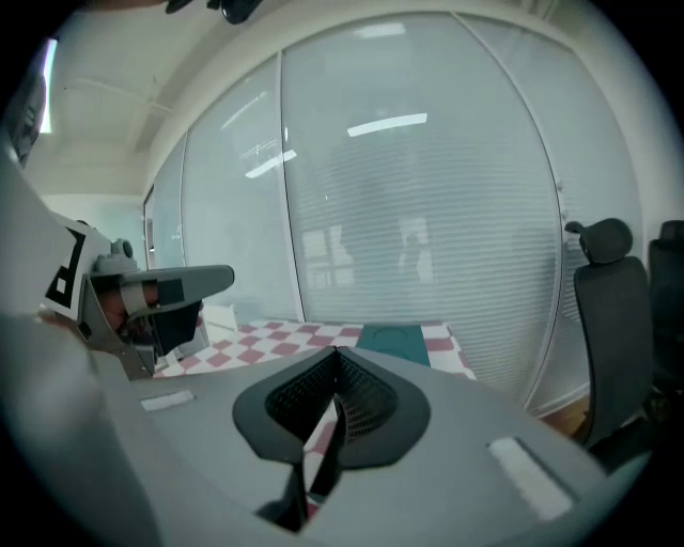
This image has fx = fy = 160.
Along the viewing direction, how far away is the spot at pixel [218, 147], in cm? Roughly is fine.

68

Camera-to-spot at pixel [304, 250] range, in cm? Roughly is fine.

61

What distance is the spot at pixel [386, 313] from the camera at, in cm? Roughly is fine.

54

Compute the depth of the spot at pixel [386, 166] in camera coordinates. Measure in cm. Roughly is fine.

46

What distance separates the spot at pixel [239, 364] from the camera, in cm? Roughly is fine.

36

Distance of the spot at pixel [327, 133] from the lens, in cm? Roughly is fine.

50

